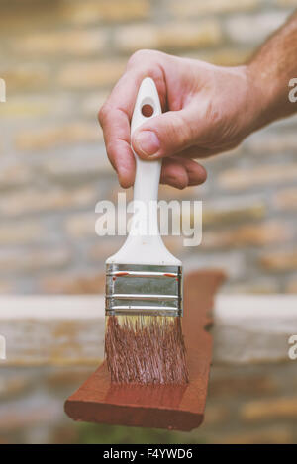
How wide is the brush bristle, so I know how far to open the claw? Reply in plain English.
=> I'd estimate 55 mm.
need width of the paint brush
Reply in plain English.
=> 47 mm
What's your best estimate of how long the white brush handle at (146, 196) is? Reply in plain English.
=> Probably 128 mm.
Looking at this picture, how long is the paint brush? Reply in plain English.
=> 203 mm.
